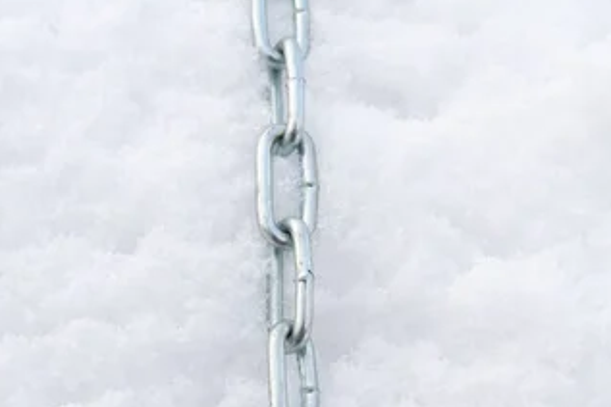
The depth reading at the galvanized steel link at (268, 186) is 44 cm.
